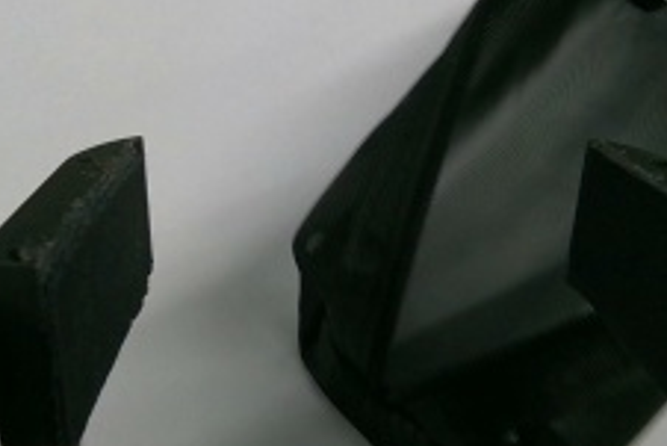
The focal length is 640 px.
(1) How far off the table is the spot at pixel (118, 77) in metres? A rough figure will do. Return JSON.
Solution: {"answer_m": 0.00}
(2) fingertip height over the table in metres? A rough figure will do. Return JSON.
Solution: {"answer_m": 0.07}
